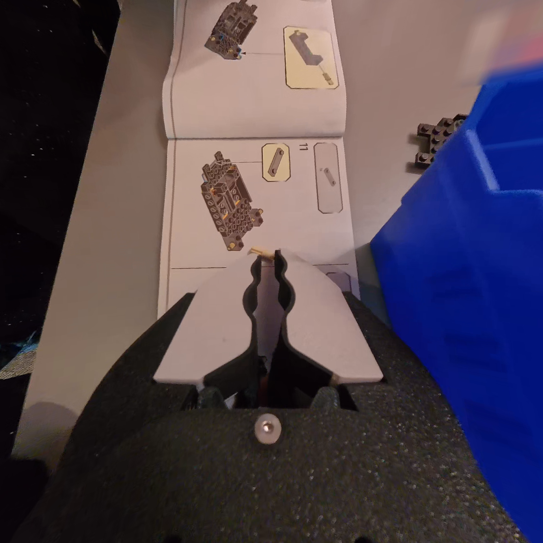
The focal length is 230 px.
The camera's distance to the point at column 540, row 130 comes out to 7.7 cm.
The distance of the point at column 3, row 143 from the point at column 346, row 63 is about 26.4 cm.
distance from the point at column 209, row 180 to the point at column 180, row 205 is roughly 2.7 cm
